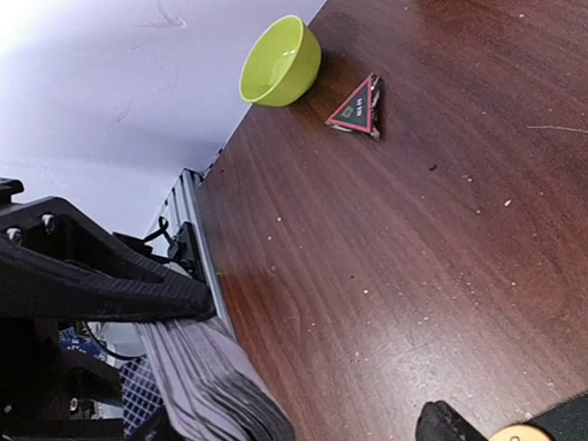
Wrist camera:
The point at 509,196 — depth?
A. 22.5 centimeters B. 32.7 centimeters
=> A
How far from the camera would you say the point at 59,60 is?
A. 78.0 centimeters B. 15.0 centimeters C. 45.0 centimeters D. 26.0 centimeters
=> C
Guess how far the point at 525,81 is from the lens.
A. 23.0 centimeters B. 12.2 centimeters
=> A
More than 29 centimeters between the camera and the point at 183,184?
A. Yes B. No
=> A
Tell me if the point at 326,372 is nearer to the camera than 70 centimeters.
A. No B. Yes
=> B
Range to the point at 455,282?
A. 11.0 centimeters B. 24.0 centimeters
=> B
